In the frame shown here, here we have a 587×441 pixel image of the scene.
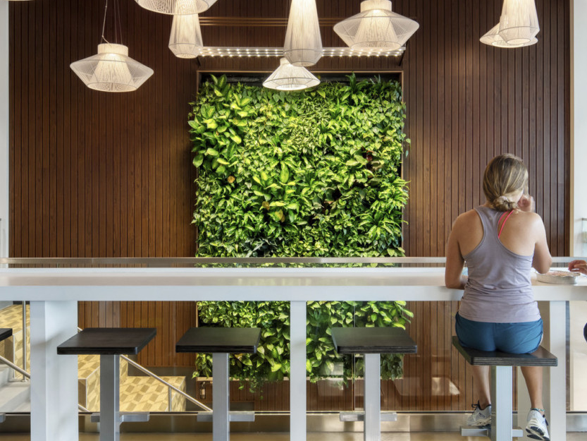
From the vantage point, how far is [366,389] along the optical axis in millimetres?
2615

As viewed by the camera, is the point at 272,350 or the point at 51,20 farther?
the point at 51,20

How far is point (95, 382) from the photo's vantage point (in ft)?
10.9

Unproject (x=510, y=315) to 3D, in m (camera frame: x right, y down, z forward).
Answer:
(0.86, 0.37, 2.44)

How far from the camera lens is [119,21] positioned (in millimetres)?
6804

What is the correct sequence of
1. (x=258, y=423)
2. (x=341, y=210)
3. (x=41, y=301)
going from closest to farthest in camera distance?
1. (x=41, y=301)
2. (x=258, y=423)
3. (x=341, y=210)

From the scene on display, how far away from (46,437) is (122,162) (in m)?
4.53

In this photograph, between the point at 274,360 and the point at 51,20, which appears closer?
the point at 274,360

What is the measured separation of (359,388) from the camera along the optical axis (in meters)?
3.11

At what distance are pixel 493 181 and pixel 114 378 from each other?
176 centimetres

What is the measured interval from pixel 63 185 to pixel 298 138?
2751 millimetres

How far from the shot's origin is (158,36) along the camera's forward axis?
685cm

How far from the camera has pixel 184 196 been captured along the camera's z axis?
6.87 meters

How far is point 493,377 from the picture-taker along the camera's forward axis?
8.23ft

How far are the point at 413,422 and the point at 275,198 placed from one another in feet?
11.6

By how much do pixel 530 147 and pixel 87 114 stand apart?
5.03 meters

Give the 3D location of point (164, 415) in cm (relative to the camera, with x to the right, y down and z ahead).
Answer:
(-67, 100, 323)

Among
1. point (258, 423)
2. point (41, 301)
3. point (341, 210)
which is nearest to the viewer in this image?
point (41, 301)

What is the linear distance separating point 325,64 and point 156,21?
2.03m

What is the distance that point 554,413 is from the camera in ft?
9.11

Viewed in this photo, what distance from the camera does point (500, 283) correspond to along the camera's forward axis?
2453 millimetres

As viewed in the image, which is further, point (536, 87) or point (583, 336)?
point (536, 87)

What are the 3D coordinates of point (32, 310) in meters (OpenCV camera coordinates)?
(-1.16, 0.39, 2.73)
